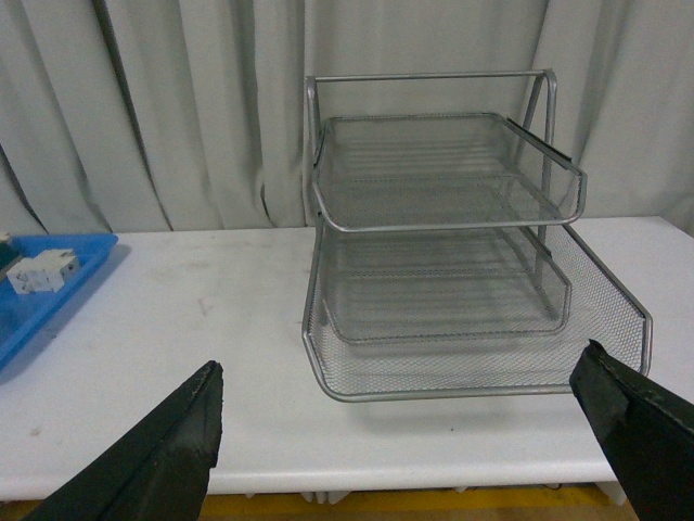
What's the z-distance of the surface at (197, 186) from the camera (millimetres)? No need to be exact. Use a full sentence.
The range from the camera to the surface at (197, 186) is 723 mm.
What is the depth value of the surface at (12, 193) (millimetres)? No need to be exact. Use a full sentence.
From where the picture was taken, the surface at (12, 193) is about 715 mm away.
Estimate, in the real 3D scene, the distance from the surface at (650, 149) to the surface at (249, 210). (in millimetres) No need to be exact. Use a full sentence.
The 3D distance between the surface at (650, 149) and the surface at (249, 210) comes to 657 mm.
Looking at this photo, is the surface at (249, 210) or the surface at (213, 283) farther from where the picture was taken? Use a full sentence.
Of the surface at (249, 210) and the surface at (213, 283), the more remote from the camera is the surface at (249, 210).
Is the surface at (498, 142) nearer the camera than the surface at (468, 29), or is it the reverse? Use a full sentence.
Measured from the camera, the closer of the surface at (498, 142) and the surface at (468, 29) is the surface at (468, 29).
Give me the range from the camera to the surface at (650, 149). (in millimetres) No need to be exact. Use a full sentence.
The distance between the lens and the surface at (650, 149) is 684 mm.
